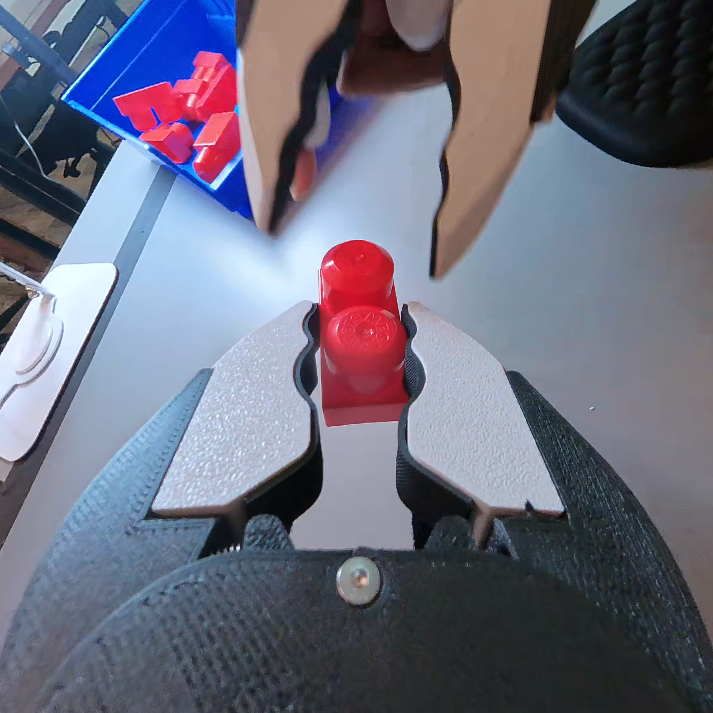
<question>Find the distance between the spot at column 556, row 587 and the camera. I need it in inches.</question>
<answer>About 2 inches.</answer>
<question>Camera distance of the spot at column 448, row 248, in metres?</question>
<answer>It's about 0.12 metres away.</answer>
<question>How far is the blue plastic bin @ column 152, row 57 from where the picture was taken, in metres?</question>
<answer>The camera is 0.43 metres from the blue plastic bin @ column 152, row 57.</answer>
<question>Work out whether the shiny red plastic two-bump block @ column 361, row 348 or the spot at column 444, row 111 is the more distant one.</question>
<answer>That's the spot at column 444, row 111.</answer>
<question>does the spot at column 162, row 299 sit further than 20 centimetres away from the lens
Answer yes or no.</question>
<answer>Yes.</answer>
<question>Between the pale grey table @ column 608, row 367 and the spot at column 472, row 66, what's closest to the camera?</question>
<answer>The spot at column 472, row 66 is closest.</answer>
